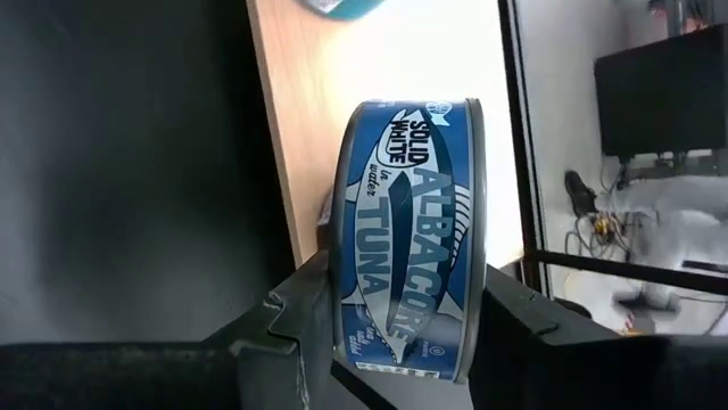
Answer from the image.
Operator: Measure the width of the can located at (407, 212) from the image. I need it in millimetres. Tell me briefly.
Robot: The can located at (407, 212) has a width of 33 mm.
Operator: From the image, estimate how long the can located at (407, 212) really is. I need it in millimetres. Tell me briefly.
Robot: The estimated length of the can located at (407, 212) is 67 mm.
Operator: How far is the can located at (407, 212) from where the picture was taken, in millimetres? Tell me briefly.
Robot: From the lens, the can located at (407, 212) is about 80 mm away.
